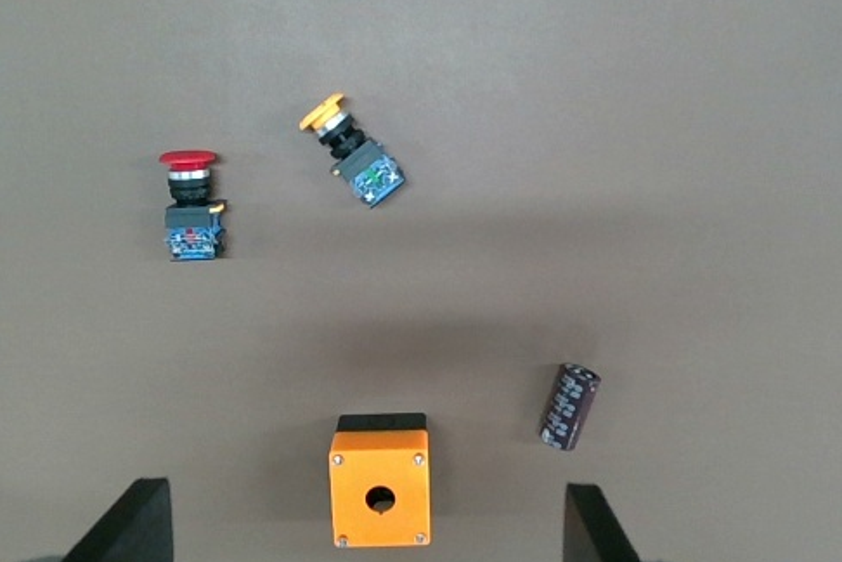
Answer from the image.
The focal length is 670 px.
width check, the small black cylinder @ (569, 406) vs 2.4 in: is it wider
nope

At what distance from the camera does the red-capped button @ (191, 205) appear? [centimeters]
~49.1 cm

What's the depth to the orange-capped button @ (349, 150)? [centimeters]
~47.7 cm

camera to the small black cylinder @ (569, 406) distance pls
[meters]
~0.516 m

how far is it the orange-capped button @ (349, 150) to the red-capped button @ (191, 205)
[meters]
~0.124 m

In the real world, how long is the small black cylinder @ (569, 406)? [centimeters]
~6.7 cm

